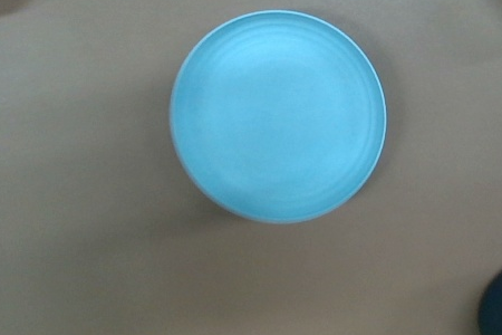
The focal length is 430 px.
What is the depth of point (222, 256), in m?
0.47
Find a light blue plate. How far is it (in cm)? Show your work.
Position in the image: (277, 111)
Edge pixels: (171, 116), (385, 116)
Apparent span = 385 - 171 = 214 px
Physical span ≈ 20.1 cm
Depth = focal length * physical span / apparent span = 430 * 20.1 / 214 = 40.4 cm
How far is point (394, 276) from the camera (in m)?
0.48
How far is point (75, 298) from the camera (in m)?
0.49
